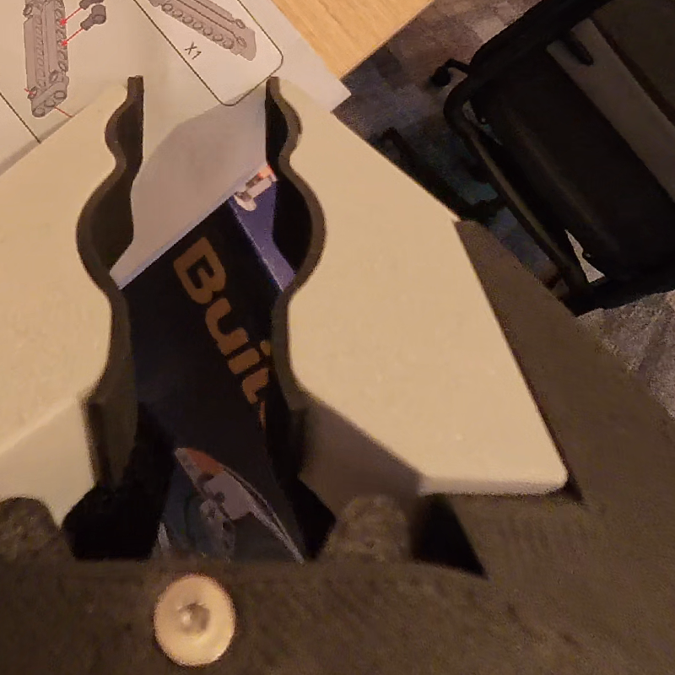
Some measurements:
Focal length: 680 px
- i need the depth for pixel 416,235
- That's 3.7 in.
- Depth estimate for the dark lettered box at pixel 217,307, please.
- Roughly 7.0 in.
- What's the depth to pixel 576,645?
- The depth is 2.4 in.
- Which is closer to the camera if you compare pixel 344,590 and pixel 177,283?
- That would be pixel 344,590.
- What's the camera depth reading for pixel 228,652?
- About 2.2 in from the camera.
